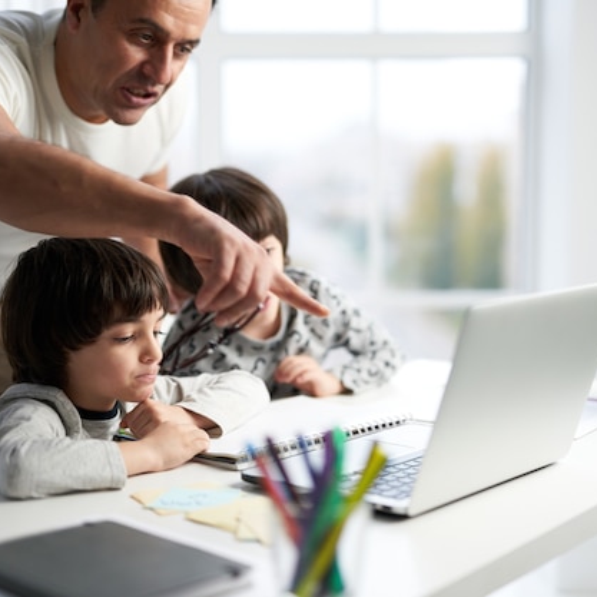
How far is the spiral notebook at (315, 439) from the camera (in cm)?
151.3
